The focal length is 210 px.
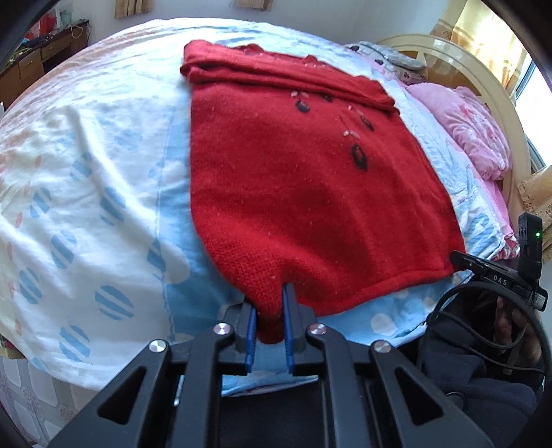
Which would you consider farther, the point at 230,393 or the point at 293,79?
the point at 293,79

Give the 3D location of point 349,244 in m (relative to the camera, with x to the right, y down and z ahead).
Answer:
(0.062, 0.007, 0.157)

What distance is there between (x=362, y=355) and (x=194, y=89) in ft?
0.84

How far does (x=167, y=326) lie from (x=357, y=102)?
360 millimetres

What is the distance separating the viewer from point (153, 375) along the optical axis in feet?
0.15

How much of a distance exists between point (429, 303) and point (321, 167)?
0.636 feet

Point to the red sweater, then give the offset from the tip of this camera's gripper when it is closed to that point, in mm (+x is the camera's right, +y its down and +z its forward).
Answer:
(304,192), offset (26, -66, 24)

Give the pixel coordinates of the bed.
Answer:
[86,179]

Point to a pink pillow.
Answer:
(462, 137)

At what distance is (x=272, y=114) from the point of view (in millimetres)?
177

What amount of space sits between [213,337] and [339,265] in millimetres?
111

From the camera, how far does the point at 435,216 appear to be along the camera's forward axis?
0.21m

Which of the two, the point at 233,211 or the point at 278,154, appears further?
the point at 278,154

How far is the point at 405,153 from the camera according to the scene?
237 millimetres

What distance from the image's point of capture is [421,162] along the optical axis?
247mm

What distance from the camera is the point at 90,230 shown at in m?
0.10

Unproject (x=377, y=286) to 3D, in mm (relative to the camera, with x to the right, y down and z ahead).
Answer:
(93, 44, 161)

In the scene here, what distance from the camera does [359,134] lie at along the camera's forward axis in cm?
21.0

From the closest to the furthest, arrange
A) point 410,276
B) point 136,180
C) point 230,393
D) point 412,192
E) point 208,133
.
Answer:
1. point 230,393
2. point 136,180
3. point 208,133
4. point 410,276
5. point 412,192

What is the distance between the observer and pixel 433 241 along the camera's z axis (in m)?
0.20
